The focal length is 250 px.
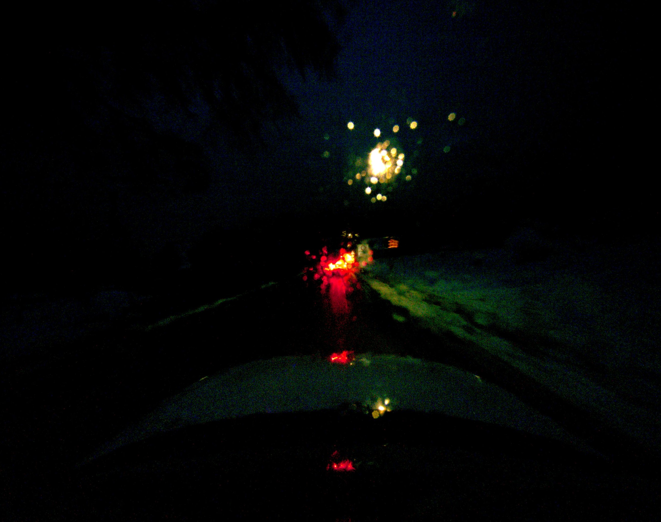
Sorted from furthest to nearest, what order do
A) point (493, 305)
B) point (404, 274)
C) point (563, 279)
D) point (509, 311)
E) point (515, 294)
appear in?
point (404, 274) > point (563, 279) > point (515, 294) > point (493, 305) > point (509, 311)

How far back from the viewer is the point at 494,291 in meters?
11.2

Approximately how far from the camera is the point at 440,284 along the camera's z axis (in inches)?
607

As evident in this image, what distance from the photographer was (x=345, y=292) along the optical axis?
12.2 metres

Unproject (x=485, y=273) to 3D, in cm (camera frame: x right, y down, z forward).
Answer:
(1074, 99, 1769)

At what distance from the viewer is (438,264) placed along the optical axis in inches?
1255

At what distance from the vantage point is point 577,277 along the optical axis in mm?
12150

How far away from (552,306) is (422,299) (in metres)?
3.93

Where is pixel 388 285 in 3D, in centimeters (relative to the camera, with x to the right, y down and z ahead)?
(297, 146, 1392)

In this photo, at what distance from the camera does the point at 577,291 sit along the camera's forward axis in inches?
370

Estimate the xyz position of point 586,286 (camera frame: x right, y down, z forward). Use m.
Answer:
(10.25, 1.07, 10.07)

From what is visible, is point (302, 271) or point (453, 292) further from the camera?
point (302, 271)

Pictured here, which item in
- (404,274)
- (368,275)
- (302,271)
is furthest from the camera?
(302,271)

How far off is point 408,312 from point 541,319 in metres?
3.53

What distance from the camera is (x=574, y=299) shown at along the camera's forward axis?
832 centimetres

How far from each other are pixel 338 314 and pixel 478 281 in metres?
11.2

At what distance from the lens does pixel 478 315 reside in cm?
714

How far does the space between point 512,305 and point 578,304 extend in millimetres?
1694

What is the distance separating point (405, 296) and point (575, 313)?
4.91 m

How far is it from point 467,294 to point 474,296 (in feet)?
1.92

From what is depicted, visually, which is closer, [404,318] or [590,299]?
[404,318]

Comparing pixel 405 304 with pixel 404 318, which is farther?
pixel 405 304

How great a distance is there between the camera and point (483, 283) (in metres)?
13.6
